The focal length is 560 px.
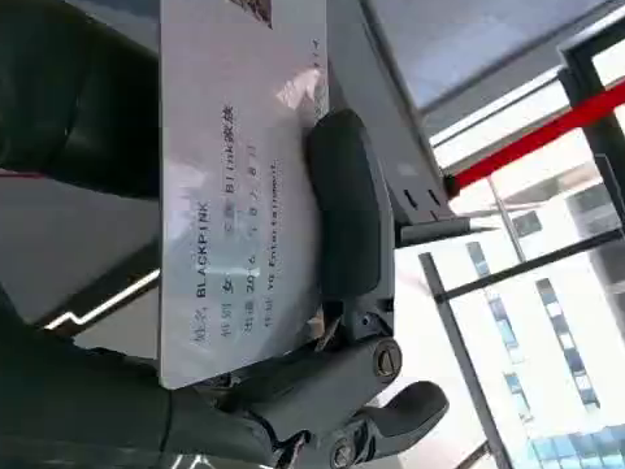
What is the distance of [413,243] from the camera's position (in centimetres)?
112.3

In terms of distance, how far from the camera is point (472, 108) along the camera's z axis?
3.569 meters

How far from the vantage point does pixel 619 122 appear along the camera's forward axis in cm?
306.0

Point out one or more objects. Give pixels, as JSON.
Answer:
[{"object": "card", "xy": [244, 161]}]

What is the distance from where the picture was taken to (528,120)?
11.841ft

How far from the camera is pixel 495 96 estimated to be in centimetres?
347.5
